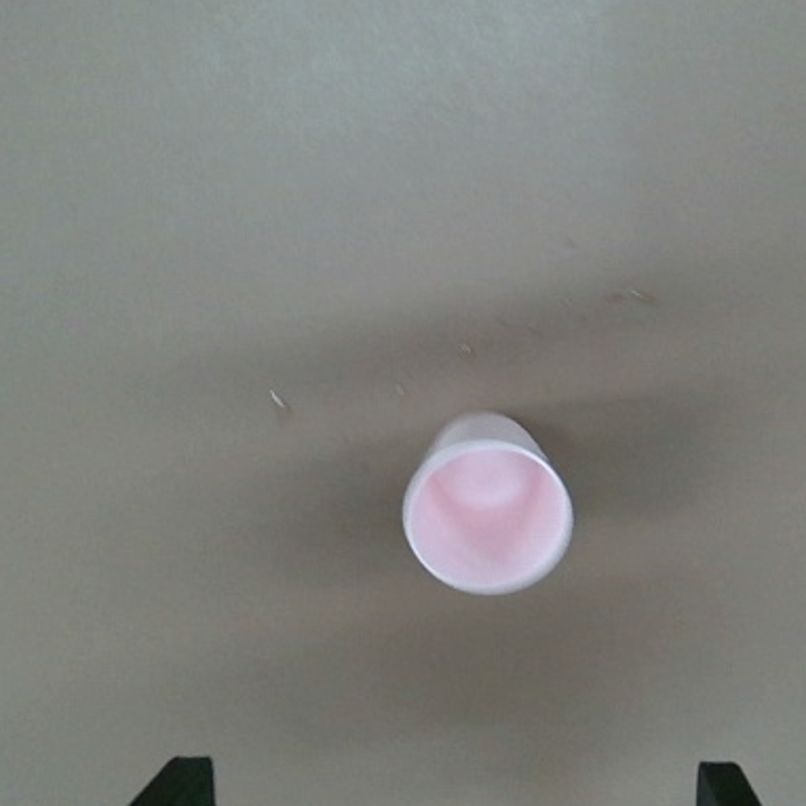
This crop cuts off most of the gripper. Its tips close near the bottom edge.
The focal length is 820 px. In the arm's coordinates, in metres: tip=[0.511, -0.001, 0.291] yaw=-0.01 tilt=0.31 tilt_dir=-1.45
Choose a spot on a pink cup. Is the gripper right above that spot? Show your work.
Pink cup: pixel (488, 515)
Where the gripper would land: (466, 374)
Error right in the image ≈ 0.009 m
Error up in the image ≈ -0.077 m
Image right, in the arm's axes = (cos(yaw), sin(yaw)) = (cos(-0.01), sin(-0.01)) = (1.000, -0.010)
Image up, in the arm's axes = (-sin(yaw), cos(yaw)) = (0.010, 1.000)
Move = error right × image right + error up × image up = 0.009 × (1.000, -0.010) + (-0.077) × (0.010, 1.000) = (0.008, -0.077) m
Goal = tip + move = (0.511, -0.001) + (0.008, -0.077) = (0.519, -0.078) m
Distance to move = √(0.008² + (-0.077)²) = 0.077 m
Lined up (within 0.02 m)? 0.077 ≥ 0.02, so no
